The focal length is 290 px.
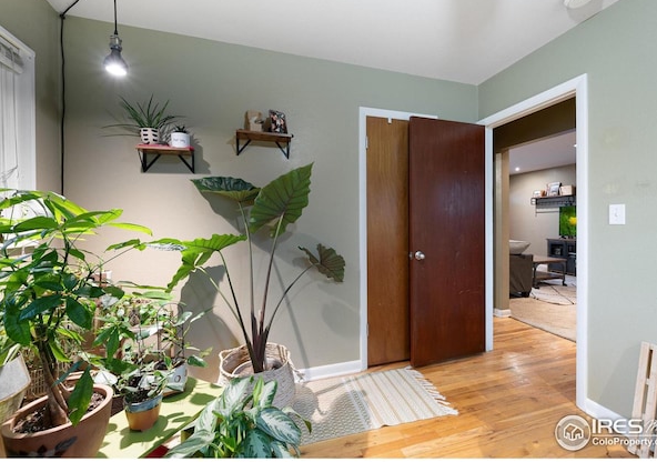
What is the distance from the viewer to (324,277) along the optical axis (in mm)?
2242

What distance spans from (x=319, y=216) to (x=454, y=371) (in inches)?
64.8

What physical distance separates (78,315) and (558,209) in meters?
8.41

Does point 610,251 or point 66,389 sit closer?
point 66,389

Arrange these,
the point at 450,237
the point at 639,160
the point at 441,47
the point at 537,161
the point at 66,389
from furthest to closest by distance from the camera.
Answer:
the point at 537,161 → the point at 450,237 → the point at 441,47 → the point at 639,160 → the point at 66,389

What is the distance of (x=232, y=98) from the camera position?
6.76 ft

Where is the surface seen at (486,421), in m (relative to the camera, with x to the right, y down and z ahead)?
(0.94, 1.13, 1.69)

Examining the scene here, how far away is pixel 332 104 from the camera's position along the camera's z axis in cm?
225

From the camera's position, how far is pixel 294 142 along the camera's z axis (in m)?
2.17

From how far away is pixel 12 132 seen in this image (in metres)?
1.56

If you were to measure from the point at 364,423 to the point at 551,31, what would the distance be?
2.75 metres

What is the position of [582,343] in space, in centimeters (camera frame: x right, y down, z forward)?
(160, 71, 178)

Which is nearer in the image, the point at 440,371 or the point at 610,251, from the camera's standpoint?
the point at 610,251

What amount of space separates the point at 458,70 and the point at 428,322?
6.84ft

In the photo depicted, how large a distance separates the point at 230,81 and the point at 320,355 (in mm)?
2107

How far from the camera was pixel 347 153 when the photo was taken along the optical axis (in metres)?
2.28

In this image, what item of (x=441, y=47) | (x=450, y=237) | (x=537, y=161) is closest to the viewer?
(x=441, y=47)

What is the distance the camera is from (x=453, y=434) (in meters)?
1.59

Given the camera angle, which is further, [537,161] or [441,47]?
[537,161]

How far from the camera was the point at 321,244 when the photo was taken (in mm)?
2099

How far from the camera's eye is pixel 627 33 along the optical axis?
1559 millimetres

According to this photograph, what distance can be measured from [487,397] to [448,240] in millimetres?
1156

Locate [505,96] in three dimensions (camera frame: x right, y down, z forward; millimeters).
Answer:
(1443, -1095, 2342)
